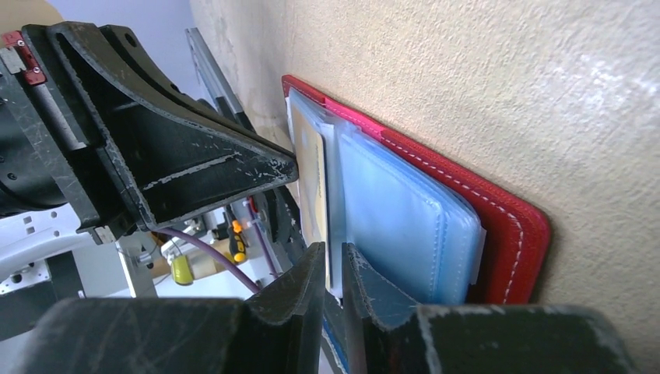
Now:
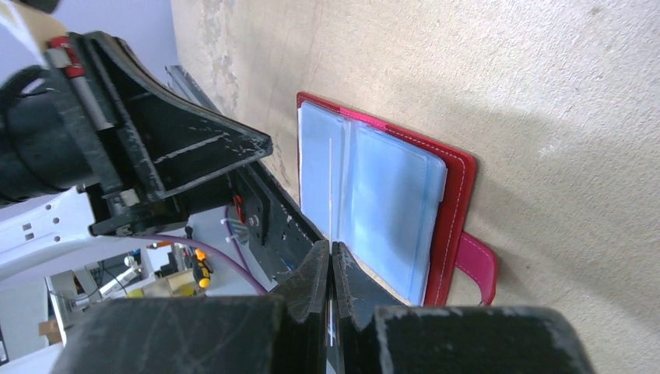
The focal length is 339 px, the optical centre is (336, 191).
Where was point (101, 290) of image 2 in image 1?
[162, 247]
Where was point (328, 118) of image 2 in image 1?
[307, 115]
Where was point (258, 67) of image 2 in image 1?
[245, 33]
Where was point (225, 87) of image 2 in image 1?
[227, 57]
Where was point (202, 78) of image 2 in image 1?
[211, 44]
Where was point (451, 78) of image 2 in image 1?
[480, 71]
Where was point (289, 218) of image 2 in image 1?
[293, 222]
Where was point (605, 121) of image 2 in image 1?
out of view
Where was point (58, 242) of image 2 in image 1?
[58, 237]
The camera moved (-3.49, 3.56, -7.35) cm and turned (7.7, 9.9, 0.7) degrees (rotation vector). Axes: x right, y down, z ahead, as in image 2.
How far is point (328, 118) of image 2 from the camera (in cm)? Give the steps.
In image 1: (307, 115)
Lens distortion: small
With the camera's turn undone = (307, 115) rotated by (-7.7, -9.9, -0.7) degrees = (247, 161)
Shift in x = 247 − 328 = -81 px
Pixels from centre = 247 − 336 = -89 px
Depth = (focal length × move right − pixels from centre × move ahead) ÷ shift = (339 × (-3.49) − (-89) × (-7.35)) ÷ (-81) = (-1183.11 − 654.15) ÷ (-81) = -1837.26 ÷ (-81) = 22.7 cm
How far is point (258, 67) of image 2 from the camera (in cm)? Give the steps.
In image 1: (245, 33)
Lens distortion: small
With the camera's turn undone = (245, 33) rotated by (-7.7, -9.9, -0.7) degrees = (183, 79)
Shift in x = 183 − 258 = -75 px
Pixels from centre = 183 − 336 = -153 px
Depth = (focal length × move right − pixels from centre × move ahead) ÷ shift = (339 × (-3.49) − (-153) × (-7.35)) ÷ (-75) = (-1183.11 − 1124.55) ÷ (-75) = -2307.66 ÷ (-75) = 30.8 cm
